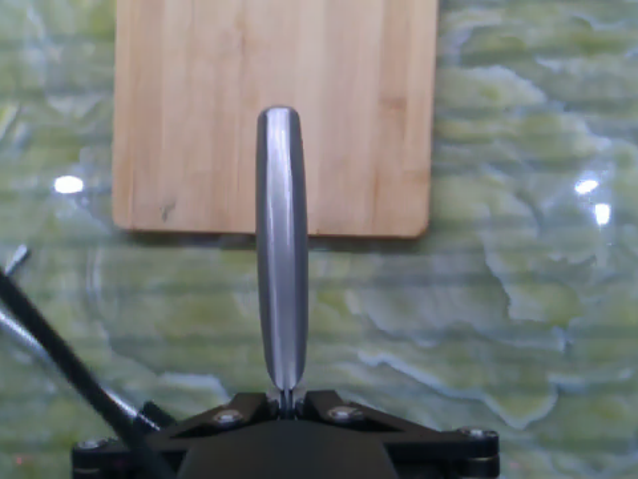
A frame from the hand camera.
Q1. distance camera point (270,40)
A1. ~44.2 centimeters

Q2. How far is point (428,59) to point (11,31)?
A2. ~33.2 centimeters

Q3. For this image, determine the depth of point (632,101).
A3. ~43.2 centimeters

